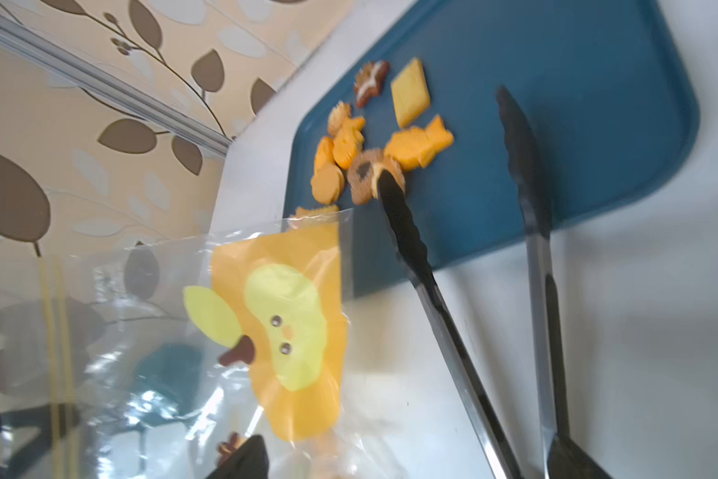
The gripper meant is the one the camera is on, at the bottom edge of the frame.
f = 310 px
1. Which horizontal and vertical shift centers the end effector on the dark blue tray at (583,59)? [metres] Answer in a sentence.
Translate 0.104 metres right and 0.111 metres up.
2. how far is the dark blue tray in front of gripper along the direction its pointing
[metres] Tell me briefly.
0.155 metres along the approach axis.
